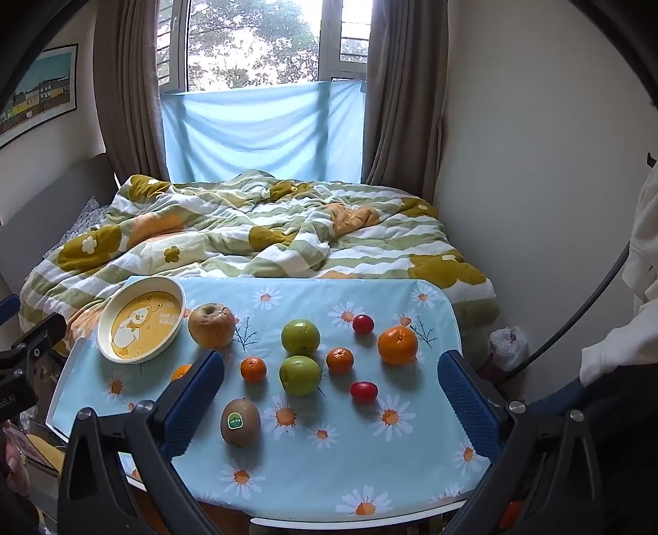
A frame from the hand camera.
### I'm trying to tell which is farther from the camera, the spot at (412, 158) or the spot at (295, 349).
the spot at (412, 158)

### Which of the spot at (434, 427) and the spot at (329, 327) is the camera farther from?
the spot at (329, 327)

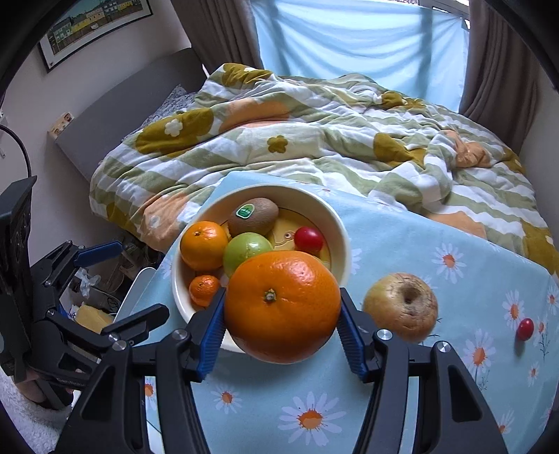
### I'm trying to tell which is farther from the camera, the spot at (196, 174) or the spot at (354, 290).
the spot at (196, 174)

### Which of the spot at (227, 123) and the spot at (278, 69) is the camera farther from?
the spot at (278, 69)

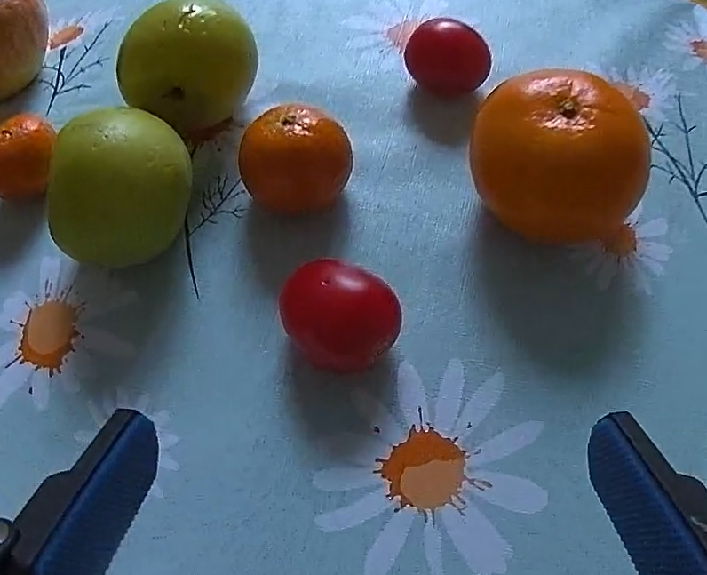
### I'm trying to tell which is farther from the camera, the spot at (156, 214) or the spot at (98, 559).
the spot at (156, 214)

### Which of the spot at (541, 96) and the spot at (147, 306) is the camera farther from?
the spot at (147, 306)

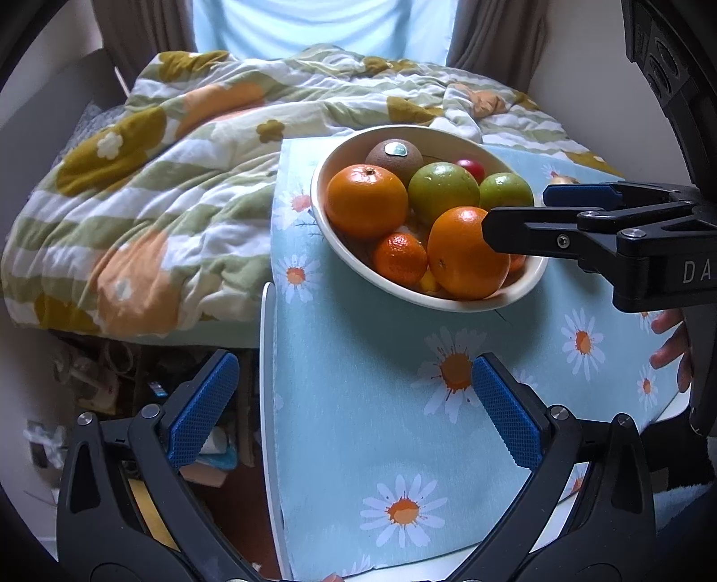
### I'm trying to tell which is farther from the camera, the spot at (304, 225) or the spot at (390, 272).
the spot at (304, 225)

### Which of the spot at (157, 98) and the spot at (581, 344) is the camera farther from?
the spot at (157, 98)

